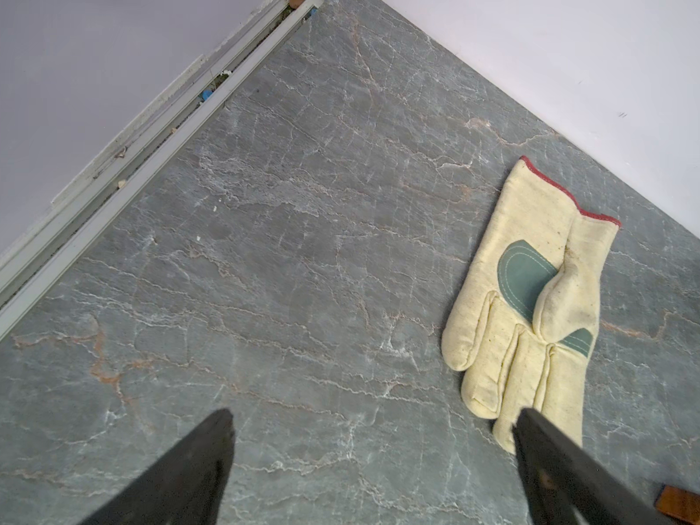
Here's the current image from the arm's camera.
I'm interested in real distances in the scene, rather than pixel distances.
Query: distance between point column 264, row 142 and point column 151, row 215?
Result: Roughly 9.9 centimeters.
Query: Which is nearest the camera out of point column 264, row 142 and point column 151, row 215?
Result: The closer one is point column 151, row 215.
Query: how far is point column 218, row 348 from point column 267, row 193 in real life
Result: Around 11.3 centimeters, point to point.
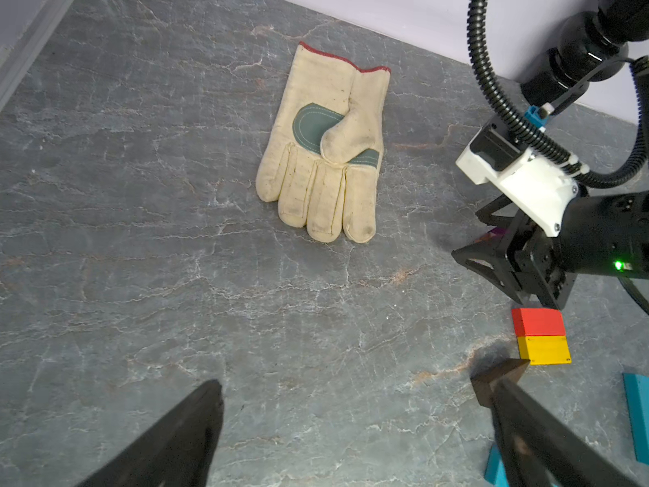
Query: distance between point column 174, row 168 and point column 387, row 400?
Result: Roughly 31.2 centimeters.
Query: Which is nearest the camera out of point column 85, row 185 and point column 556, row 230?
Result: The closer one is point column 556, row 230.
Query: how far is point column 556, row 230 from point column 85, row 185 in real life
Result: Around 41.1 centimeters, point to point.
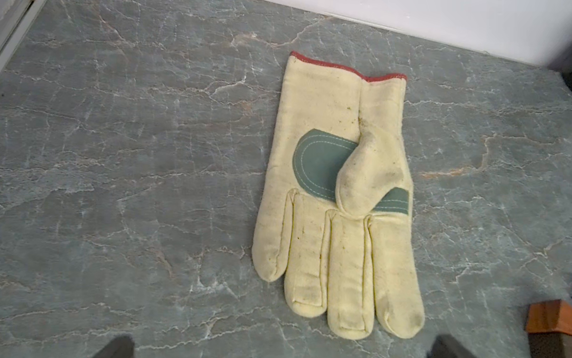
Query: distance between point column 249, row 233 and point column 201, row 180?
Result: Roughly 6.0 centimeters.
Query: Which is nearest the camera out of point column 177, row 329 and point column 331, row 95?
Result: The closer one is point column 177, row 329.
Query: how far is point column 177, row 329 from point column 227, row 212 in real life
Result: Around 8.9 centimeters, point to point.
